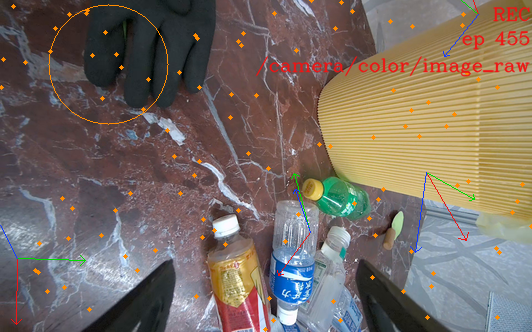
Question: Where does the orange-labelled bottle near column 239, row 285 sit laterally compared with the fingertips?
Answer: Left by 26mm.

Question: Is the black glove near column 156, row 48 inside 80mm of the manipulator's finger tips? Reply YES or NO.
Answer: NO.

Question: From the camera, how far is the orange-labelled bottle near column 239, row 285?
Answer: 200mm.

